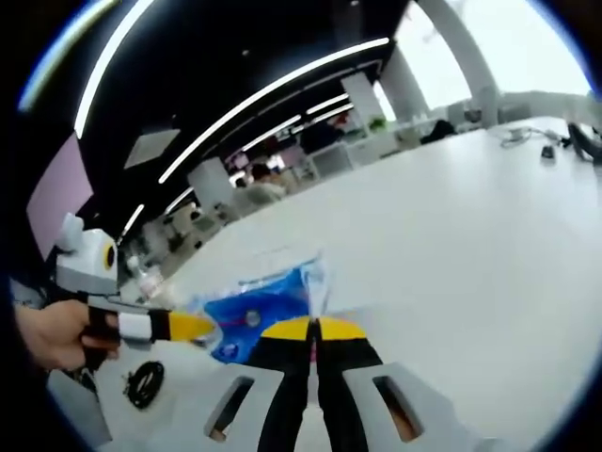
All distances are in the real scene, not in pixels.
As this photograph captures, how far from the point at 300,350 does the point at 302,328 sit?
21 mm

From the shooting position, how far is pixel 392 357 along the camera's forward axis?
0.13 m

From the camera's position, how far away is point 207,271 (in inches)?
22.11

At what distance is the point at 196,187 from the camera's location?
4.78 metres

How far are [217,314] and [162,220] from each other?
5.66 metres

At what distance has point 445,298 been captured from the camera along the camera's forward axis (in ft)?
0.49

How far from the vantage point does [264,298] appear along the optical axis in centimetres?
16.1

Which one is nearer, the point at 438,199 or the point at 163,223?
the point at 438,199

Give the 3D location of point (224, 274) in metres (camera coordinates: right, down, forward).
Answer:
(-0.222, 0.115, 0.471)

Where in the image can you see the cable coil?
(144, 383)

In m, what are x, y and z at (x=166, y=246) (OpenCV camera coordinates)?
(-3.912, 0.439, 4.351)

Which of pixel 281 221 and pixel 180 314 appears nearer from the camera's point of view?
pixel 180 314

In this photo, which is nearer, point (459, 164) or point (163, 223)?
point (459, 164)

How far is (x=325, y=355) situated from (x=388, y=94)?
6490 millimetres

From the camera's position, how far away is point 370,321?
0.17 metres

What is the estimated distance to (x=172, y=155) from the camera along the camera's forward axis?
12.316 feet

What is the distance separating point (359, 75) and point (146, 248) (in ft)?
24.45

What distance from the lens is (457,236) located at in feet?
0.68
